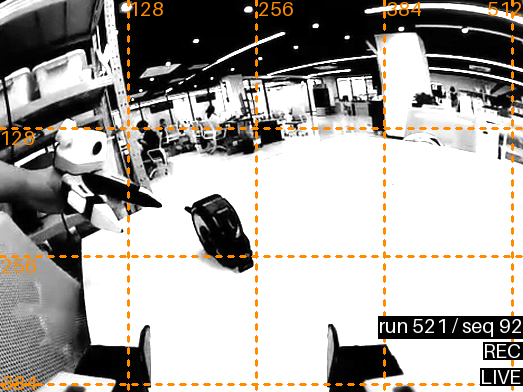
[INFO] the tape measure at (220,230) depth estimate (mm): 286
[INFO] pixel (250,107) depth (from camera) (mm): 5550
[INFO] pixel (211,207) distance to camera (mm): 297
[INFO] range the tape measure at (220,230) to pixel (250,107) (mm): 5723
